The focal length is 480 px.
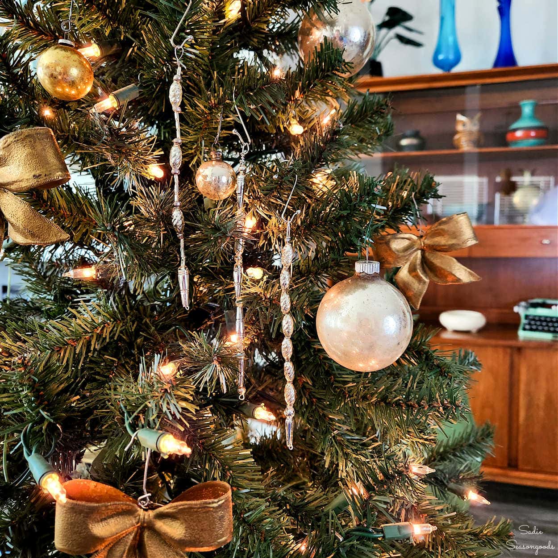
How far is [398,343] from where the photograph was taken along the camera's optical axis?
40 centimetres

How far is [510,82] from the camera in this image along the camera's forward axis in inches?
67.7

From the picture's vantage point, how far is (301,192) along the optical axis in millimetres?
440

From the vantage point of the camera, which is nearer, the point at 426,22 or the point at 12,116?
the point at 12,116

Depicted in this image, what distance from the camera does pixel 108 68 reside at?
19.0 inches

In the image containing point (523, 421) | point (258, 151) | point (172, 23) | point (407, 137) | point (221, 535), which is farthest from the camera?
point (407, 137)

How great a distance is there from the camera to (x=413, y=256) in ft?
1.62

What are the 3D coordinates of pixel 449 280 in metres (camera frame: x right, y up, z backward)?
(0.18, 0.00, -0.49)

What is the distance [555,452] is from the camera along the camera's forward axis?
5.06ft

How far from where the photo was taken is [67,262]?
1.88 feet

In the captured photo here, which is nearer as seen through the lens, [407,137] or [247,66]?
[247,66]

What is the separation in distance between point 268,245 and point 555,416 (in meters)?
1.45

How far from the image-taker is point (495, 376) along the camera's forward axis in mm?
1608

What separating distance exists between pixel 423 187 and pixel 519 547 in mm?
1135

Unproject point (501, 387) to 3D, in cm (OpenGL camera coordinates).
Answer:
(74, -36, -160)

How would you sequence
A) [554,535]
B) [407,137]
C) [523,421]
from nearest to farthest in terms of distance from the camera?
[554,535] < [523,421] < [407,137]

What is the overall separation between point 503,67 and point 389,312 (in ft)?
5.66

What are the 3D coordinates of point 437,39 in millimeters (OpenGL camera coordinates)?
(616, 930, -1864)

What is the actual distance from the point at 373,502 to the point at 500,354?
1.32 m

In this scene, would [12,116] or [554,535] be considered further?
[554,535]

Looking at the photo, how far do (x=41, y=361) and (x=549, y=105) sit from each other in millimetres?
1881

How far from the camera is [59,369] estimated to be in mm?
361

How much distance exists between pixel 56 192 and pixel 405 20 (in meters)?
1.75
